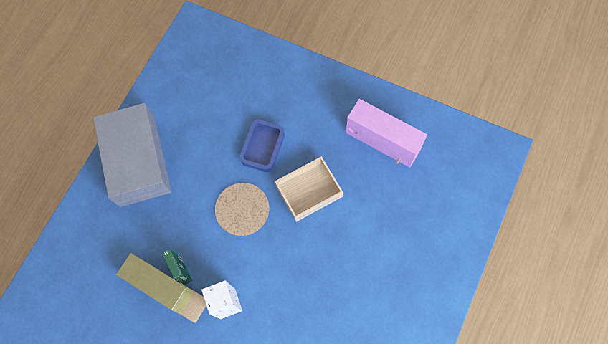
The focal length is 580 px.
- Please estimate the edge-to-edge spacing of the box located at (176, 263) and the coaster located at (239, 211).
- around 8.9 cm
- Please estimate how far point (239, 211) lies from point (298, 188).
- around 11.6 cm
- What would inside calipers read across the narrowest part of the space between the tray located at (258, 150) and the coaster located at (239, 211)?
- around 3.1 cm
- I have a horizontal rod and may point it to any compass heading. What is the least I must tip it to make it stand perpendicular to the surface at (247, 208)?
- around 90°
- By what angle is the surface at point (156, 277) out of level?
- around 12°
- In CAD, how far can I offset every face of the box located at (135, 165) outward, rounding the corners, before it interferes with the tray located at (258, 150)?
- around 13.9 cm
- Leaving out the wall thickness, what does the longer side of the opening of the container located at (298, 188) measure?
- around 9.1 cm
